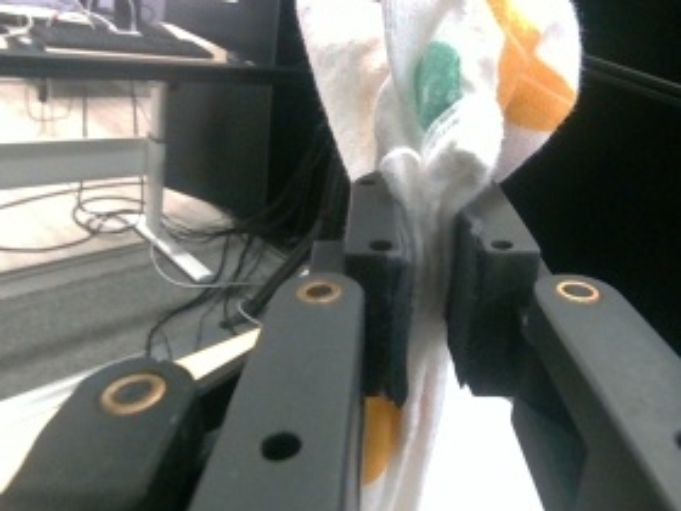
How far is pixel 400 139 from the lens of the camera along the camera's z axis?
0.334 feet

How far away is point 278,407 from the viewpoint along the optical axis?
5.9 cm

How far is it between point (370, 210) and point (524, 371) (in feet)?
0.124

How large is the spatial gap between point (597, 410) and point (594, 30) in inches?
49.49

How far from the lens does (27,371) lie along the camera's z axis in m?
1.412

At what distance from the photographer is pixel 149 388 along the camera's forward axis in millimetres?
64

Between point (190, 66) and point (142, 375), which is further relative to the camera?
point (190, 66)

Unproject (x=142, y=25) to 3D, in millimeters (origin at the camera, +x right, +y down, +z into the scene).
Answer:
(-614, -717, 1707)

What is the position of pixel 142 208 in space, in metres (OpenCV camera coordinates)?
(-0.821, -0.197, 2.276)

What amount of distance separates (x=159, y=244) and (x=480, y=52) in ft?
6.939

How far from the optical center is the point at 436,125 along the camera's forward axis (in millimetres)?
95

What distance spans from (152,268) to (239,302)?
35.1 centimetres

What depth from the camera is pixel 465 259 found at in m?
0.088

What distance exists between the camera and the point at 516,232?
8.5 cm

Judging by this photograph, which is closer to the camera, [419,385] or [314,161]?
[419,385]

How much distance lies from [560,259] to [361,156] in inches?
49.30

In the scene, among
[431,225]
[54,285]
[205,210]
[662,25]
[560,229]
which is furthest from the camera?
[205,210]

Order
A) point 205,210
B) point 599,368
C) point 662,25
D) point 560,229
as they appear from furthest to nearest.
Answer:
point 205,210 > point 560,229 > point 662,25 > point 599,368

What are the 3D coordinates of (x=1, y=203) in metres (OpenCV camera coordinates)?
(-1.287, -0.198, 2.112)

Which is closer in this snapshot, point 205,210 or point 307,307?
point 307,307

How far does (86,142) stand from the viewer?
1.821m

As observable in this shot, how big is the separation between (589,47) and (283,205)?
51.00 inches

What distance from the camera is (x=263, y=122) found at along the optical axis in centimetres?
198.6
